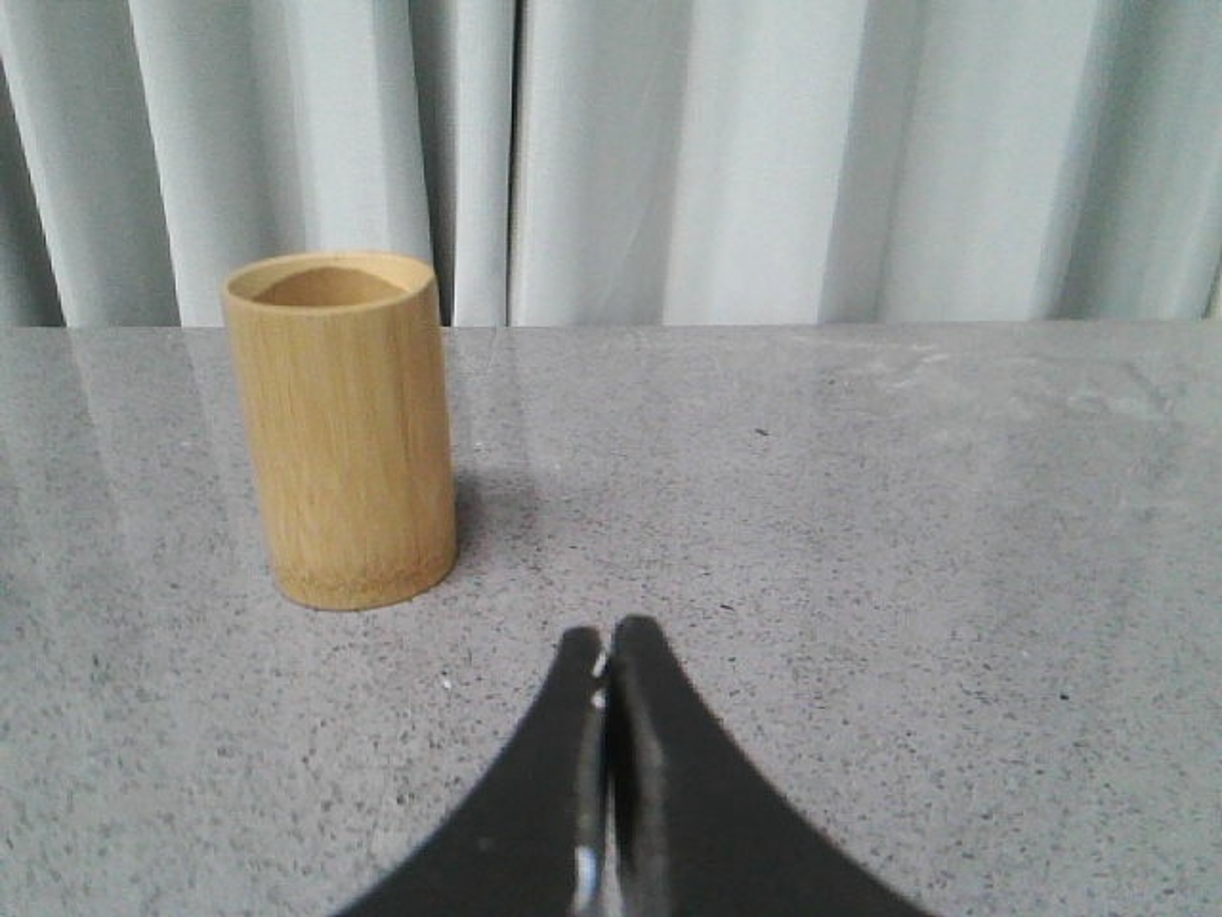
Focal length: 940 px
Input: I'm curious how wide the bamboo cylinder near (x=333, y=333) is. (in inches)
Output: 2.9
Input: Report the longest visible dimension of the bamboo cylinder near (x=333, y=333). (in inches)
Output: 5.7
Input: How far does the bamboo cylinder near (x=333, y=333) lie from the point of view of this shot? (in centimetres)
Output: 32.5
